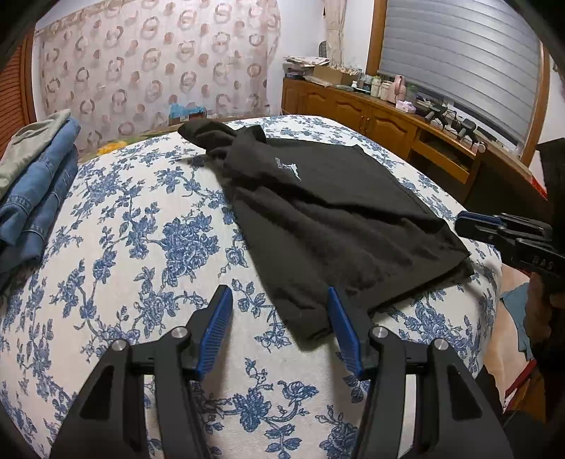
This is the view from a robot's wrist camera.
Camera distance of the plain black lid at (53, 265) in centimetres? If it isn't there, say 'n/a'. n/a
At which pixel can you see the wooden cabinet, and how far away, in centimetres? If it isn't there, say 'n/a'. (371, 109), 116.5 cm
